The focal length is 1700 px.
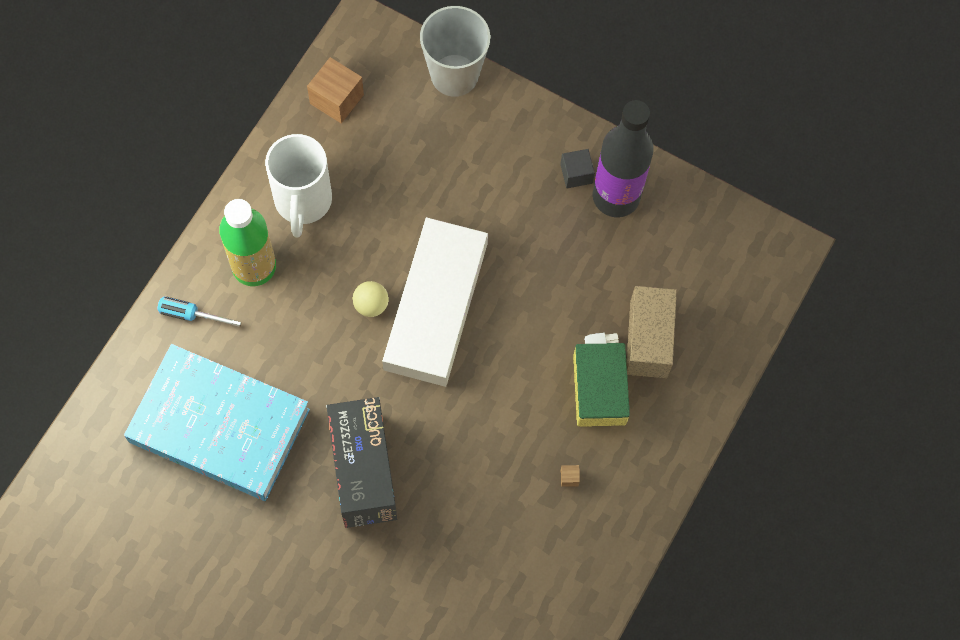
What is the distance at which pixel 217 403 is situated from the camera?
1.975 meters

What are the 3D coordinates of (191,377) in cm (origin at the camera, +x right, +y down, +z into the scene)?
(-33.8, 6.7, 198.4)

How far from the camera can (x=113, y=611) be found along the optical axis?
1.925 meters

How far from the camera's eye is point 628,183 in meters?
1.999

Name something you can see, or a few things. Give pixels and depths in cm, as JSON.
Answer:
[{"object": "bottle", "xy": [624, 163], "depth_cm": 195.7}, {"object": "cup", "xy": [454, 47], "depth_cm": 214.8}]

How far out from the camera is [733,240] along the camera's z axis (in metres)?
2.090

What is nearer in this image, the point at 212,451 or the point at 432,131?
the point at 212,451

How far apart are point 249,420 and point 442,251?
0.306 m

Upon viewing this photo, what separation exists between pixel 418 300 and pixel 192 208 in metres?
1.104

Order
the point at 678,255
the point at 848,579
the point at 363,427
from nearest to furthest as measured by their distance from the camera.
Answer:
the point at 363,427, the point at 678,255, the point at 848,579

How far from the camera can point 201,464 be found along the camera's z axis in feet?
6.398

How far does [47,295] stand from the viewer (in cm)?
295.4

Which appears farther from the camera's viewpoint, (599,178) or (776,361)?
(776,361)

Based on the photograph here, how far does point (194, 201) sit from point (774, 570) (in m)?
1.195

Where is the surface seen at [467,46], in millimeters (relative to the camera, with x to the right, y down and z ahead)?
(-16, -345, 2139)

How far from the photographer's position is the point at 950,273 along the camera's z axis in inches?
118.14

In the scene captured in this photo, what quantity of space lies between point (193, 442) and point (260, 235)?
251 millimetres

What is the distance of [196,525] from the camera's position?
1959mm
